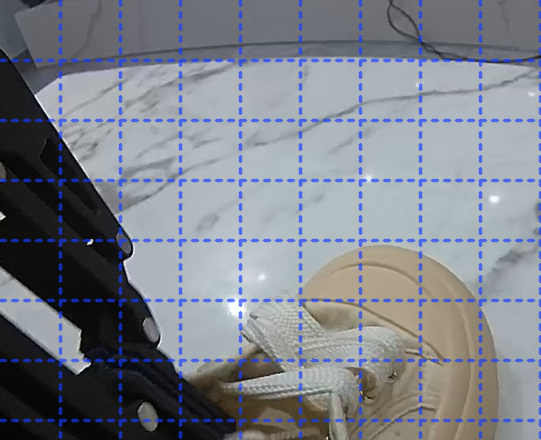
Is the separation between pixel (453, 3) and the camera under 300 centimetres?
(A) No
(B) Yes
B
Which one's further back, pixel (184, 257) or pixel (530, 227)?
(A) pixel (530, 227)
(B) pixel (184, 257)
B
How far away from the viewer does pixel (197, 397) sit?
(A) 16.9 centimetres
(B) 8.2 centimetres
A
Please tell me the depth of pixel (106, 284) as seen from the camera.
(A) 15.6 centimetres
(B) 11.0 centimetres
A
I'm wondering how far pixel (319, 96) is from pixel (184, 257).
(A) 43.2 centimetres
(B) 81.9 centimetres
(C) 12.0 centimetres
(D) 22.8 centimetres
D
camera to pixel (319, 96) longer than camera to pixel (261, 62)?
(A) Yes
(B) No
B
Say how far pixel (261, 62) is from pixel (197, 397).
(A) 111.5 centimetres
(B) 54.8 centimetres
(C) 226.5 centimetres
B
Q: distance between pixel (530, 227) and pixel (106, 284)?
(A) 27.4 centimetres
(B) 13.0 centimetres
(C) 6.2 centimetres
A
